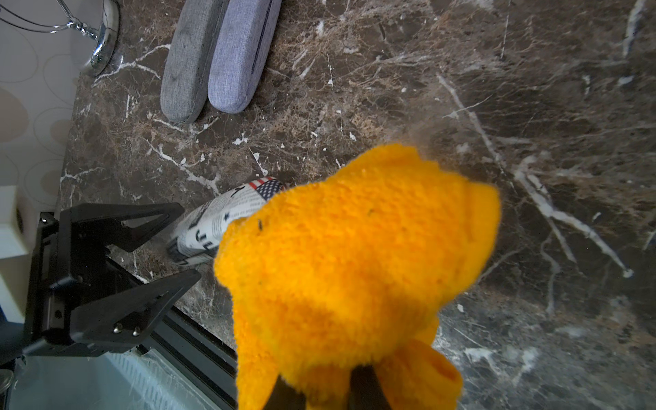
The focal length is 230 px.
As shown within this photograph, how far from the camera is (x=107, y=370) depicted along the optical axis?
0.36 m

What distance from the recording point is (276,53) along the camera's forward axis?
0.26 meters

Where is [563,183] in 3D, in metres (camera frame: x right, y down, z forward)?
(0.158, -0.012, 0.153)

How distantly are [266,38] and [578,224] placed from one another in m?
0.31

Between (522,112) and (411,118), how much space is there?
75 millimetres

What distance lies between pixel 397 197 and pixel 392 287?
2.4 centimetres

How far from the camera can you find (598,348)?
0.463 feet

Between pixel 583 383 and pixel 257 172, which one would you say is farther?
pixel 257 172

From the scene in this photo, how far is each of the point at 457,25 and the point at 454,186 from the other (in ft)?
0.60

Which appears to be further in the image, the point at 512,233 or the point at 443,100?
the point at 443,100

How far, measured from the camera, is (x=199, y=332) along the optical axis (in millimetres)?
287

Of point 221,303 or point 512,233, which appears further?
point 221,303

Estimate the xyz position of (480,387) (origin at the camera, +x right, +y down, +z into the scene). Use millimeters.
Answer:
(110, 123, 164)

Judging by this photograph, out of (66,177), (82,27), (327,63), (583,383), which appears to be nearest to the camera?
(583,383)

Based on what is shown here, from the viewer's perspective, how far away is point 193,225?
0.23 meters

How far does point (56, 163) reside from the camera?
52.3 centimetres

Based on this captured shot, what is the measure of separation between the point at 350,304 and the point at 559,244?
172 mm

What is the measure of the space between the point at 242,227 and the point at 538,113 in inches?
8.12

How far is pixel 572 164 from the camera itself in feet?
0.50

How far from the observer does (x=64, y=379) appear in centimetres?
42.8

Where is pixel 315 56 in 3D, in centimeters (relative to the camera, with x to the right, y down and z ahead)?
(-1.1, -14.3, 24.0)

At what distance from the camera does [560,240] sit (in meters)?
0.15

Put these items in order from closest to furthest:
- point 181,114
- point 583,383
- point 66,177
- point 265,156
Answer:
1. point 583,383
2. point 265,156
3. point 181,114
4. point 66,177
